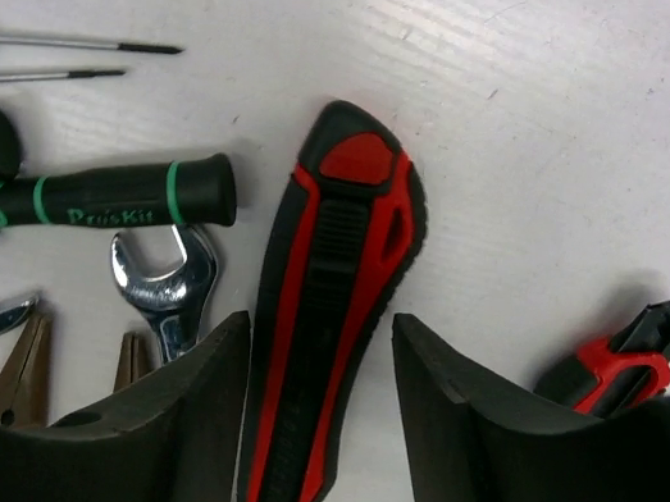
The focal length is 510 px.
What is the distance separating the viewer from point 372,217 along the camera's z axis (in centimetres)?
12.7

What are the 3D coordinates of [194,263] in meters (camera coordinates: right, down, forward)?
(-0.039, 0.003, 0.140)

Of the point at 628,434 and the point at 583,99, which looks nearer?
the point at 628,434

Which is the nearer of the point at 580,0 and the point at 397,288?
the point at 580,0

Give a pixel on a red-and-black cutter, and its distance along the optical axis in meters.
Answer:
(327, 322), 0.136 meters

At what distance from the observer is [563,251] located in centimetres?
15.2

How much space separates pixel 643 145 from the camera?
0.14m

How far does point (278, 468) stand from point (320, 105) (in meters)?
0.11

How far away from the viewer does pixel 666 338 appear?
0.15 m

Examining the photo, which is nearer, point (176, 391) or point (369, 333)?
point (176, 391)

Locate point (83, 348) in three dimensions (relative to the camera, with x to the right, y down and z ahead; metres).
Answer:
(-0.077, 0.030, 0.153)

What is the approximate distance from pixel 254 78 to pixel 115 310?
0.08 metres

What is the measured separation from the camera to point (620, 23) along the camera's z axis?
0.13m

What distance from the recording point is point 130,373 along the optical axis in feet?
0.51

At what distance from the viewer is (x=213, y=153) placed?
5.19 inches

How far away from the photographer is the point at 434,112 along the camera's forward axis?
0.435 ft

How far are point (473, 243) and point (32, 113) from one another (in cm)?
12.4

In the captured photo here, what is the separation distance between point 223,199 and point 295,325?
0.04 meters
